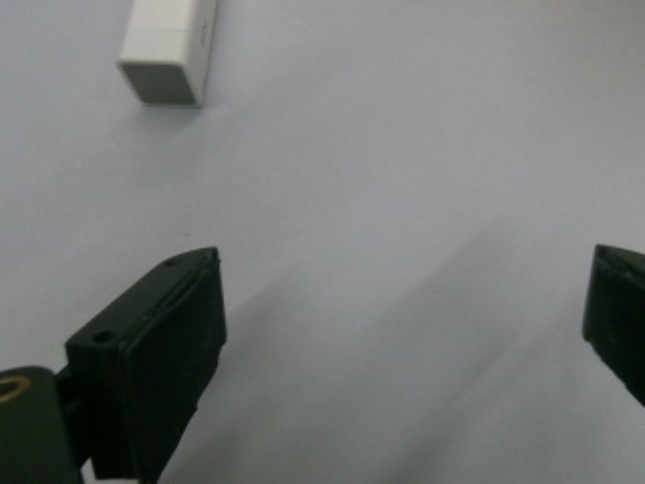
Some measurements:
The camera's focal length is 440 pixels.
distance camera to pixel [115, 337] - 6 centimetres
less depth (pixel [627, 426] vs pixel [182, 404]) - pixel [182, 404]
d_depth(pixel [168, 206], pixel [174, 440]) - 6 centimetres
pixel [432, 115] distance to camera - 14 centimetres
depth reading for pixel [488, 160] - 14 centimetres
distance from pixel [488, 160] to pixel [174, 440] - 11 centimetres
real distance pixel [432, 115] to pixel [182, 404] - 11 centimetres
